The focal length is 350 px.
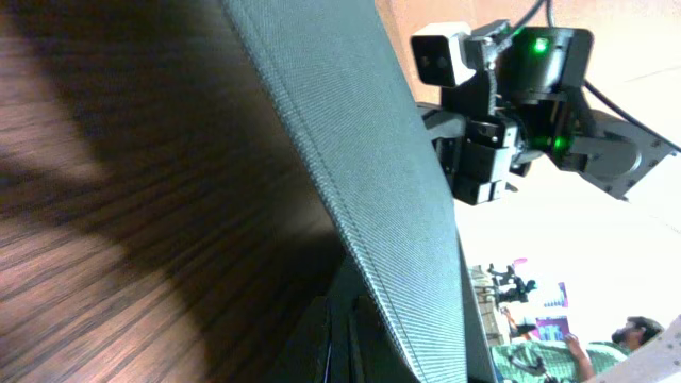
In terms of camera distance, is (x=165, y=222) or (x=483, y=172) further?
(x=483, y=172)

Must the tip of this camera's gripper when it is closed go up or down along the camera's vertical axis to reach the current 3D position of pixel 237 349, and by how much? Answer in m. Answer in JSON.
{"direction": "down", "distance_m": 0.033}

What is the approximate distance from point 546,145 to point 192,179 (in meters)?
0.316

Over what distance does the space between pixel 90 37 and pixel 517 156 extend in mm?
311

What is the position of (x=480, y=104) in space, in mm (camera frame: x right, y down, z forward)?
(106, -68, 266)

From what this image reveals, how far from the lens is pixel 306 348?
64 mm

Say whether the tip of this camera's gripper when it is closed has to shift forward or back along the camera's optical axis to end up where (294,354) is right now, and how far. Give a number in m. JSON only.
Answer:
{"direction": "back", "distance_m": 0.033}

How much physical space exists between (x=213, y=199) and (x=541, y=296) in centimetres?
254.4

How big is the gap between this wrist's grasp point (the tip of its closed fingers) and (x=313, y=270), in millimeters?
124

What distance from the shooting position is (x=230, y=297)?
148mm

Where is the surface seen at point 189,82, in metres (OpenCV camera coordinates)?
(-0.069, -0.049, 0.155)

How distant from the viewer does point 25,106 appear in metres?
0.094

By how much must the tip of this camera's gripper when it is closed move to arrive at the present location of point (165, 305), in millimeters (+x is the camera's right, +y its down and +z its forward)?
(-61, 6, 24)

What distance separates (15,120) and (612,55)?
3.189 ft

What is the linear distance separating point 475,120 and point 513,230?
206.7 centimetres

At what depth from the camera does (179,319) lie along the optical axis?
0.402ft

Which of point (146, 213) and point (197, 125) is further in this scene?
point (197, 125)

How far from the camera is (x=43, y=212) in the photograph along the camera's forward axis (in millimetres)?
93

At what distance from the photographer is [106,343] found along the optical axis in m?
0.100

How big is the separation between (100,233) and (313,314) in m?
0.074

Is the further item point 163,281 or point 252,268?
point 252,268

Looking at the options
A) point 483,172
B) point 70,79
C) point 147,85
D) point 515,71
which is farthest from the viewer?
point 515,71

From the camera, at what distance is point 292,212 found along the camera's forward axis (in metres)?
0.211

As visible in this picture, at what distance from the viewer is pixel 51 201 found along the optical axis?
0.311ft

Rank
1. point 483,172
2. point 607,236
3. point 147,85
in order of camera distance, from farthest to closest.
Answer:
point 607,236
point 483,172
point 147,85

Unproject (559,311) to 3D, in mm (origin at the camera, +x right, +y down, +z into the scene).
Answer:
(1393, 769, 2210)

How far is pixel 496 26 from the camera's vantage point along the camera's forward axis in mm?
263
